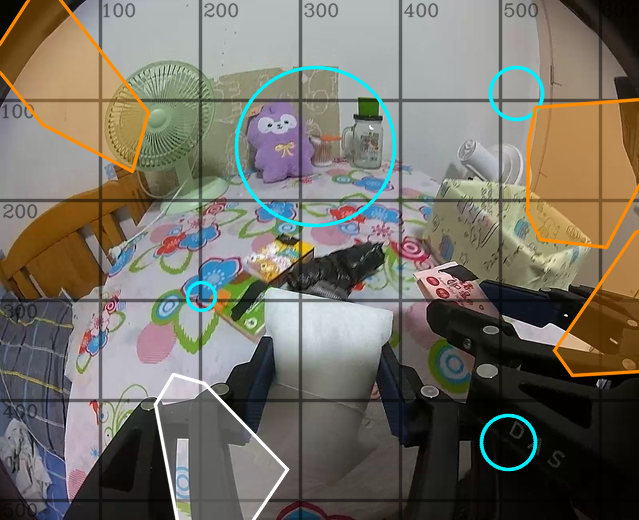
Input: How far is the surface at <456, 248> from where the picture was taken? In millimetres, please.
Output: 247 mm
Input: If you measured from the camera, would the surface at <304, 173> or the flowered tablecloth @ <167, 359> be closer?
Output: The flowered tablecloth @ <167, 359>
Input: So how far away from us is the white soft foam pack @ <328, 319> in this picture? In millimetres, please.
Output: 113 mm
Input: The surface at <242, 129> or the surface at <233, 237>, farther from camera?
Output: The surface at <242, 129>
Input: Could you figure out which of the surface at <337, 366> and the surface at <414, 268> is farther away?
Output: The surface at <414, 268>
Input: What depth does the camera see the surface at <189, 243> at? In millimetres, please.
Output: 354 mm
